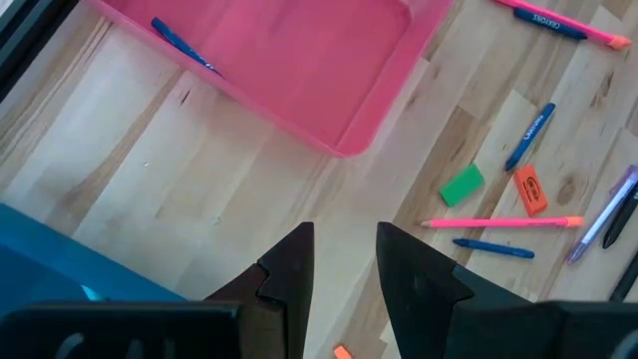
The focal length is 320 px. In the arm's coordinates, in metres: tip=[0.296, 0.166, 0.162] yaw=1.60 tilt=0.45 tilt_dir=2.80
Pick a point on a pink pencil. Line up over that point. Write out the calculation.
Pink pencil: pixel (616, 41)
Where the gripper would land: (299, 217)
Gap right in the picture ≈ 0.341 m
Gap up in the picture ≈ 0.186 m
Picture right, in the arm's axes = (cos(yaw), sin(yaw)) = (cos(1.60), sin(1.60)) = (-0.029, 1.000)
Picture up, in the arm's axes = (-sin(yaw), cos(yaw)) = (-1.000, -0.029)
Move = gap right · picture right + gap up · picture up = 0.341 · (-0.029, 1.000) + 0.186 · (-1.000, -0.029) = (-0.196, 0.336) m
New position = tip + move = (0.296, 0.166) + (-0.196, 0.336) = (0.100, 0.502) m
Length of the move = √((-0.196)² + 0.336²) = 0.389 m
Lined up before the move (within 0.02 m)? 0.389 ≥ 0.02, so no
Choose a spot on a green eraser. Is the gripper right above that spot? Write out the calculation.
Green eraser: pixel (469, 180)
Where the gripper would land: (299, 217)
Gap right in the picture ≈ 0.163 m
Gap up in the picture ≈ 0.034 m
Picture right, in the arm's axes = (cos(yaw), sin(yaw)) = (cos(1.60), sin(1.60)) = (-0.029, 1.000)
Picture up, in the arm's axes = (-sin(yaw), cos(yaw)) = (-1.000, -0.029)
Move = gap right · picture right + gap up · picture up = 0.163 · (-0.029, 1.000) + 0.034 · (-1.000, -0.029) = (-0.039, 0.162) m
New position = tip + move = (0.296, 0.166) + (-0.039, 0.162) = (0.257, 0.328) m
Length of the move = √((-0.039)² + 0.162²) = 0.167 m
Lined up (within 0.02 m)? 0.167 ≥ 0.02, so no
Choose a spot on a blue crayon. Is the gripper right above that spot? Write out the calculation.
Blue crayon: pixel (534, 129)
Where the gripper would land: (299, 217)
Gap right in the picture ≈ 0.237 m
Gap up in the picture ≈ 0.087 m
Picture right, in the arm's axes = (cos(yaw), sin(yaw)) = (cos(1.60), sin(1.60)) = (-0.029, 1.000)
Picture up, in the arm's axes = (-sin(yaw), cos(yaw)) = (-1.000, -0.029)
Move = gap right · picture right + gap up · picture up = 0.237 · (-0.029, 1.000) + 0.087 · (-1.000, -0.029) = (-0.094, 0.234) m
New position = tip + move = (0.296, 0.166) + (-0.094, 0.234) = (0.202, 0.400) m
Length of the move = √((-0.094)² + 0.234²) = 0.252 m
Lined up (within 0.02 m)? 0.252 ≥ 0.02, so no
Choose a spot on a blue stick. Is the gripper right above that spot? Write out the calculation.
Blue stick: pixel (469, 243)
Where the gripper would land: (299, 217)
Gap right in the picture ≈ 0.162 m
Gap up in the picture ≈ -0.026 m
Picture right, in the arm's axes = (cos(yaw), sin(yaw)) = (cos(1.60), sin(1.60)) = (-0.029, 1.000)
Picture up, in the arm's axes = (-sin(yaw), cos(yaw)) = (-1.000, -0.029)
Move = gap right · picture right + gap up · picture up = 0.162 · (-0.029, 1.000) + (-0.026) · (-1.000, -0.029) = (0.021, 0.163) m
New position = tip + move = (0.296, 0.166) + (0.021, 0.163) = (0.317, 0.329) m
Length of the move = √(0.021² + 0.163²) = 0.164 m
Lined up (within 0.02 m)? 0.164 ≥ 0.02, so no
